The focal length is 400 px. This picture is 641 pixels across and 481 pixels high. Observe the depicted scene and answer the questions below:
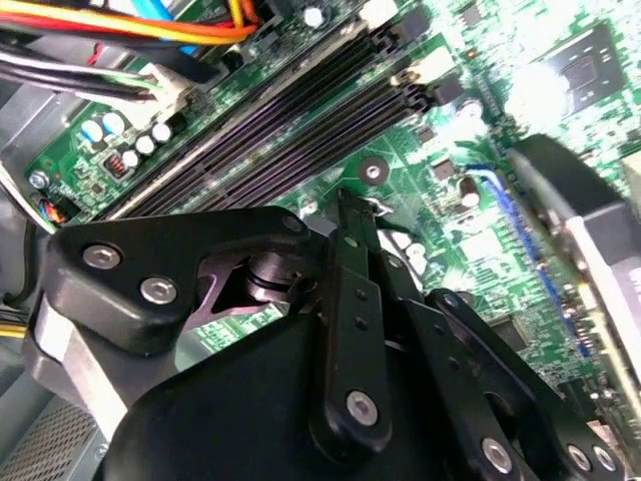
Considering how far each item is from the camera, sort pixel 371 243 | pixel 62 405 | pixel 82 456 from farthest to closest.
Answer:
pixel 62 405, pixel 82 456, pixel 371 243

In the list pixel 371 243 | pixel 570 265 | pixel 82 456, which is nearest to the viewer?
pixel 570 265

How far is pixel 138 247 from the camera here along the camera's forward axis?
0.079m

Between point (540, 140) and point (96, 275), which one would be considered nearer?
point (96, 275)

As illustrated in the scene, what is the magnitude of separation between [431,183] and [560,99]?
49 mm

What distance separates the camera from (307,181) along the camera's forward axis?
15.5 centimetres

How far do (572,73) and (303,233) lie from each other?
10.0cm

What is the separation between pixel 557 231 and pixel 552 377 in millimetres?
135

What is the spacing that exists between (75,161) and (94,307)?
12.0 cm

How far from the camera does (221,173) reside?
153 millimetres

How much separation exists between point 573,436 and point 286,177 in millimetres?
114

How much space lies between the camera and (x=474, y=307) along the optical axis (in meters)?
0.179

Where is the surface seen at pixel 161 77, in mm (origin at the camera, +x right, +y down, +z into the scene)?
(-47, -47, 116)

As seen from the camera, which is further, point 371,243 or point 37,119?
point 37,119

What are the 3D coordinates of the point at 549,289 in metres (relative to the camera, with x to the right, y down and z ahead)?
(0.097, 0.021, 0.165)

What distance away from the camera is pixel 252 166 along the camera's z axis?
0.492 feet

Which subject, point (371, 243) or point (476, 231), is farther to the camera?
point (476, 231)

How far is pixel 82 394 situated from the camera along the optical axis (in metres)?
0.072

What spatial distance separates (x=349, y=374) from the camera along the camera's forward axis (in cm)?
6.9

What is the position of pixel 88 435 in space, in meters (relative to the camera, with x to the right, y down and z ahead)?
(-0.098, 0.084, 0.166)

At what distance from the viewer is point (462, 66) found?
5.02 inches

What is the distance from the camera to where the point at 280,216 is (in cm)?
11.4

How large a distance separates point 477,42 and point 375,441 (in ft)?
0.392
